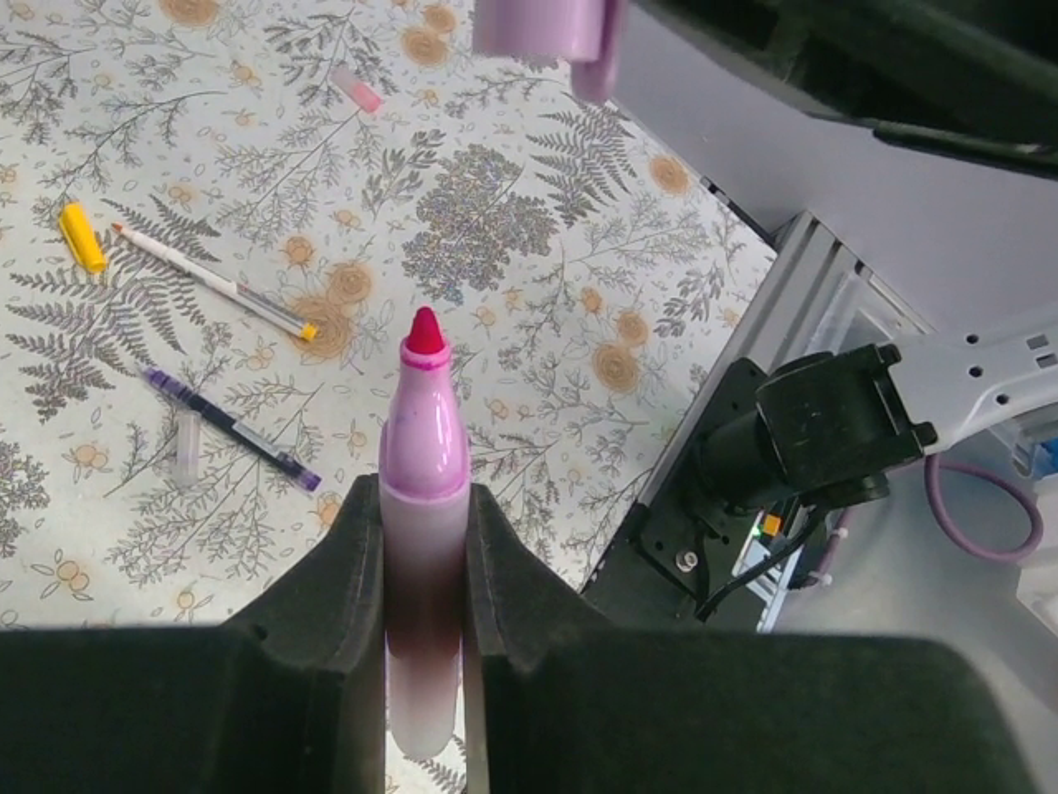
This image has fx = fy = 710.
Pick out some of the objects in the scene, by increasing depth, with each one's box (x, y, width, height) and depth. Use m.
clear pen cap: [174, 409, 28, 81], 0.387 m
purple pen: [144, 367, 177, 124], 0.400 m
yellow pen cap: [60, 203, 47, 72], 0.406 m
white orange pen: [112, 223, 205, 118], 0.433 m
small pink eraser: [331, 65, 51, 47], 0.532 m

